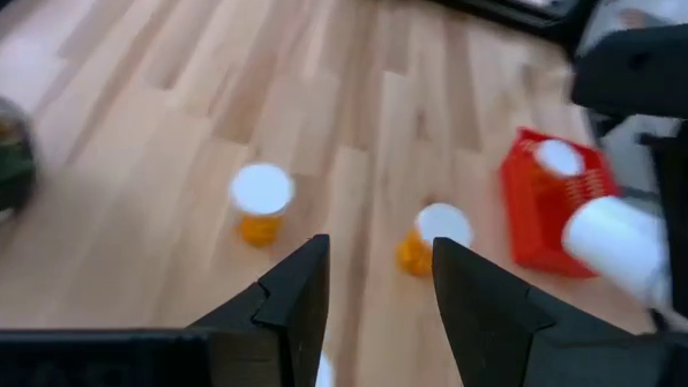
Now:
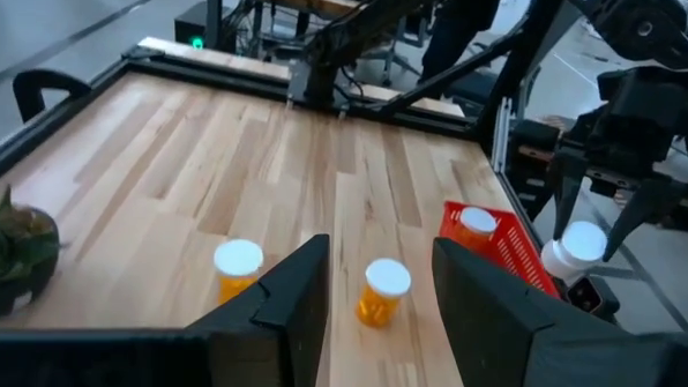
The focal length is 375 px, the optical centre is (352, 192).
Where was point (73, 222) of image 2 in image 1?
[60, 111]
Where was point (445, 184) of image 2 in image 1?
[514, 94]
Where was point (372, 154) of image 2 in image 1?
[429, 48]
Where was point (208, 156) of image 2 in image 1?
[227, 33]
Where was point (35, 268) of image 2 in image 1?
[2, 185]
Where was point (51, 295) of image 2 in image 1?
[37, 208]
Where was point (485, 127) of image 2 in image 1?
[572, 25]
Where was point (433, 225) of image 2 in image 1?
[496, 152]
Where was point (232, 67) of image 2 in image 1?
out of view
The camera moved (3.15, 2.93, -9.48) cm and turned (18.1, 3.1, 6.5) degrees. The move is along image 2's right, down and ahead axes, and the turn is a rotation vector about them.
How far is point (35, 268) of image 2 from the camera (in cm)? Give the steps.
In image 1: (2, 185)
Lens distortion: small
With the camera's turn undone = (2, 185) rotated by (-18.1, -3.1, -6.5) degrees = (-55, 357)
Disparity in x = -55 - 35 = -90 px
Pixels from centre = -55 - 352 = -407 px
Depth = (focal length * move right - pixels from centre * move ahead) / disparity = (375 * 3.15 - (-407) * (-9.48)) / (-90) = (1181.25 - 3858.36) / (-90) = -2677.11 / (-90) = 29.7 cm
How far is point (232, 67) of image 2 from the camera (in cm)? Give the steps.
In image 1: out of view, so can't triangulate
Depth ≈ 78.4 cm
